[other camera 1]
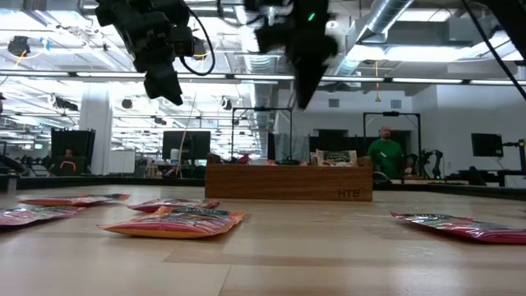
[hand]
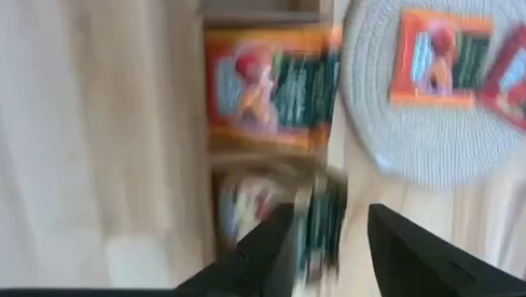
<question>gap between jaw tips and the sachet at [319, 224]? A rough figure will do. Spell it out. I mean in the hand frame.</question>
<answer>ten centimetres</answer>
